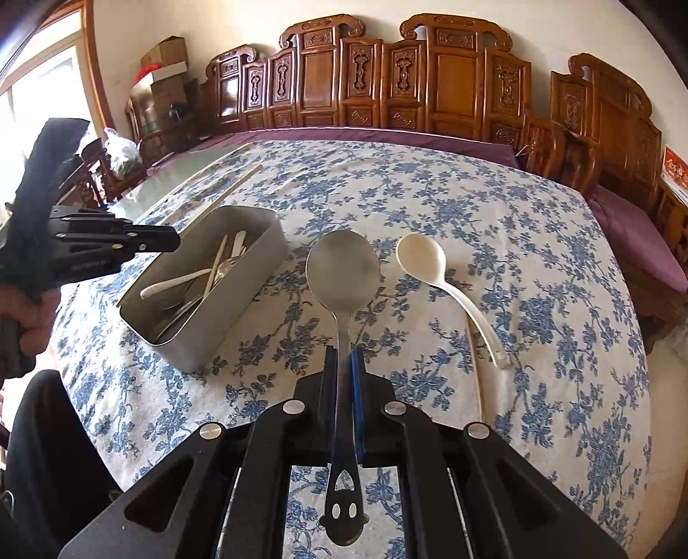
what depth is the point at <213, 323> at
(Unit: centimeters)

23.0 cm

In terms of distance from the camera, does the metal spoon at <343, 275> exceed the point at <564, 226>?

no

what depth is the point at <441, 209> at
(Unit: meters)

0.381 m

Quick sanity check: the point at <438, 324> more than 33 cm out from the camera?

no

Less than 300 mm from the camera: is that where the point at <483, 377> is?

yes

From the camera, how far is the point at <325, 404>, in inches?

3.2 in

